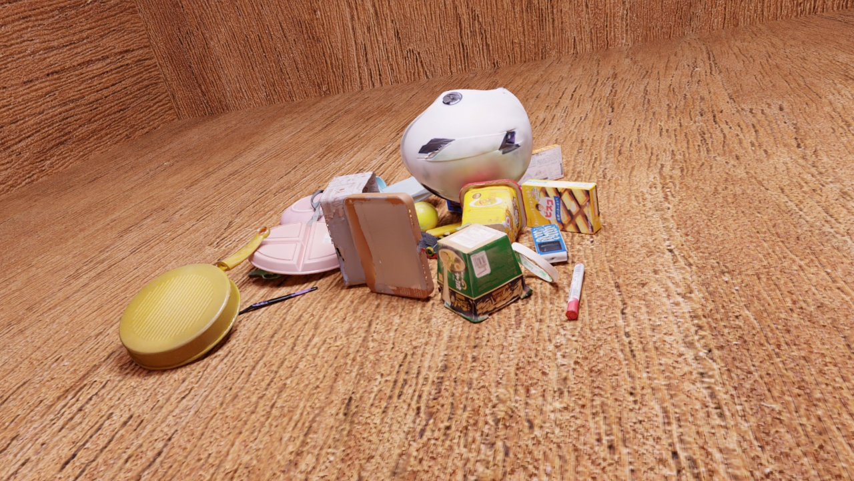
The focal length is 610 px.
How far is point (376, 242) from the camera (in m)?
0.976
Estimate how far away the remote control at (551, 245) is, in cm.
105.1
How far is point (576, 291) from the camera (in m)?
0.896
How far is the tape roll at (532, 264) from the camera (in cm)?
93.9
